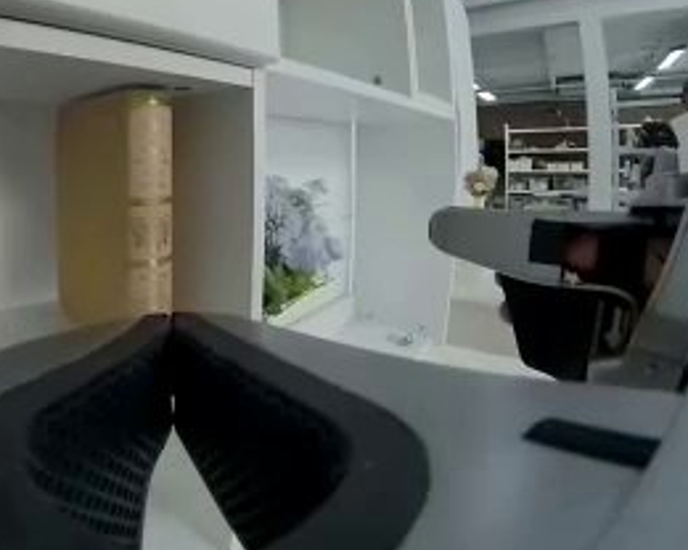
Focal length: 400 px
the tan book at 117,207 or point 136,27 in front = point 136,27
d(point 260,390, point 258,191) (millimeters) = 248
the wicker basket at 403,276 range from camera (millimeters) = No wicker basket in view
d(point 223,482, point 80,390) (millimeters) = 50
